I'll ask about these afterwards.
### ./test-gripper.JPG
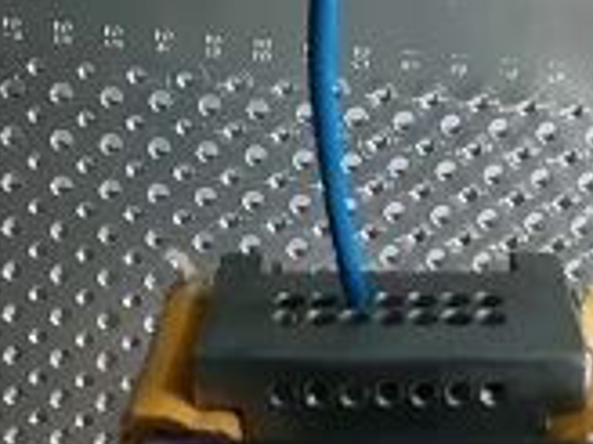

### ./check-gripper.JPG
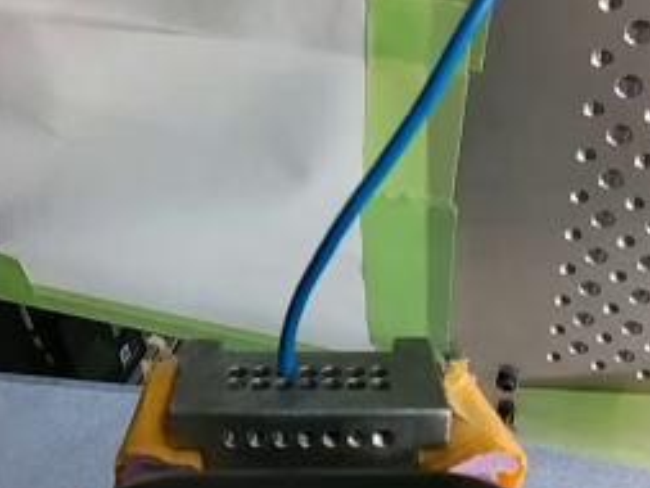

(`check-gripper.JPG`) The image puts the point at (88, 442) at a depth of 19.4 inches.
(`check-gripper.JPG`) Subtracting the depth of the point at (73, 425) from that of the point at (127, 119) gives -4.2 inches.
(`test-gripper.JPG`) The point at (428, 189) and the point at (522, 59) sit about 2.6 inches from each other.
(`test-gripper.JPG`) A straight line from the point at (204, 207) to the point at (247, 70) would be 2.5 inches long.
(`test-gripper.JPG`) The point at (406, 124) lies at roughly 17.6 inches from the camera.
